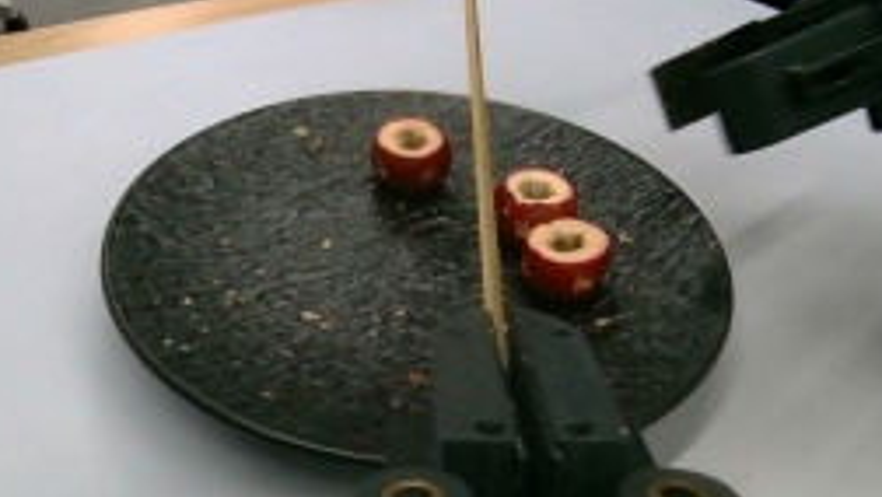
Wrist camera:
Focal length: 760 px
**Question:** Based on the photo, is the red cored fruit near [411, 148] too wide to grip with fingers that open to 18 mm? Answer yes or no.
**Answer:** Yes.

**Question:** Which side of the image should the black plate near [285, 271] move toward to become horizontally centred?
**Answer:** Right.

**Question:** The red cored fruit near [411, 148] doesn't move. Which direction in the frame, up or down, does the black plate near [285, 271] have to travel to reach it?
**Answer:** Up.

